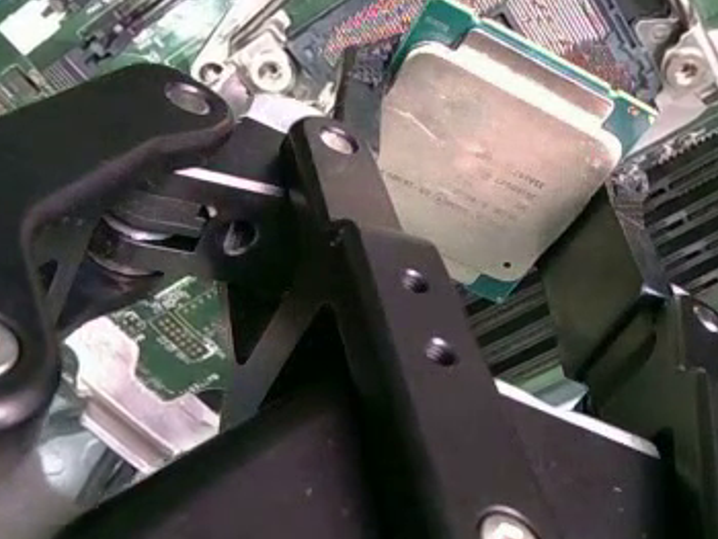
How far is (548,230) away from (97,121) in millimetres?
85

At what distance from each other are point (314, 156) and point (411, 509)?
0.178ft

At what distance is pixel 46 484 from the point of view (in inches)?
2.65

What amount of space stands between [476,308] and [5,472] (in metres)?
0.145

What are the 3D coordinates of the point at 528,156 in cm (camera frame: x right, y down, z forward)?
(3.0, -2.0, 13.9)

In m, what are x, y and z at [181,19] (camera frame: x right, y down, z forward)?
(-0.035, -0.050, 0.160)

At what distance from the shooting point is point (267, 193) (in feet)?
0.356

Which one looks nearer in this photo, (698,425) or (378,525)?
(378,525)

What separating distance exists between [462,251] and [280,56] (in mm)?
52

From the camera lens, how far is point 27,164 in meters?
0.083

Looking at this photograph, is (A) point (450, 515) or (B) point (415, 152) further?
(B) point (415, 152)

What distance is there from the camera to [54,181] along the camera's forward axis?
0.083 metres

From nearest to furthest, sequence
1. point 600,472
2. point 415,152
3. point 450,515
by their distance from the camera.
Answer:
1. point 450,515
2. point 600,472
3. point 415,152

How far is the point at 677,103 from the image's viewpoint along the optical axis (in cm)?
16.3

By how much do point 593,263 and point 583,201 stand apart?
1.3 cm

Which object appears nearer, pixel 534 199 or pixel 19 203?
pixel 19 203

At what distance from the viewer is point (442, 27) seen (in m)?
0.135

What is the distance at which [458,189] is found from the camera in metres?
0.145

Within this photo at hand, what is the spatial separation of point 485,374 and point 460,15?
7.6 cm

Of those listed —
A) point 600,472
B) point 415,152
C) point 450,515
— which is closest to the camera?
point 450,515

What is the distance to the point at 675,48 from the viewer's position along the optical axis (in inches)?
6.01

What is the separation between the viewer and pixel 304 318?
95 millimetres

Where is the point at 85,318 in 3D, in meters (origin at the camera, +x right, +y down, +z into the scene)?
(-0.033, 0.006, 0.103)
